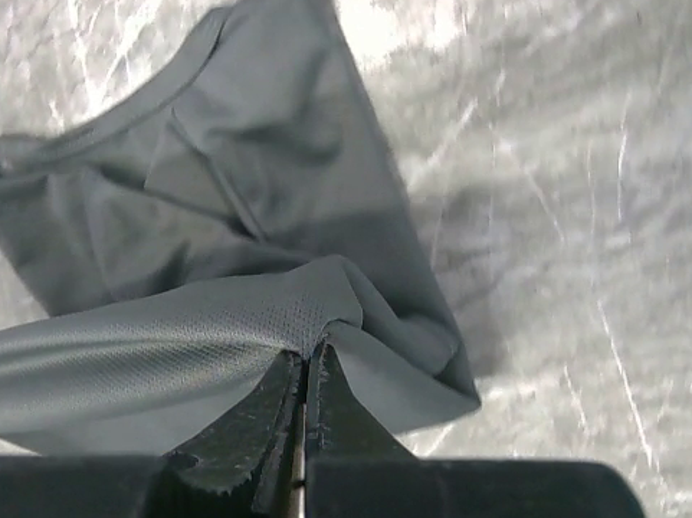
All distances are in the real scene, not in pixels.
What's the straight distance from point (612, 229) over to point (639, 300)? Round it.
3 cm
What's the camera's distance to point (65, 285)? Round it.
32 cm
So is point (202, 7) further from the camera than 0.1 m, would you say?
Yep
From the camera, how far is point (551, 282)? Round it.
25 cm
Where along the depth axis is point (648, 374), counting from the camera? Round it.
25 cm
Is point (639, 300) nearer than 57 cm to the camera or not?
Yep
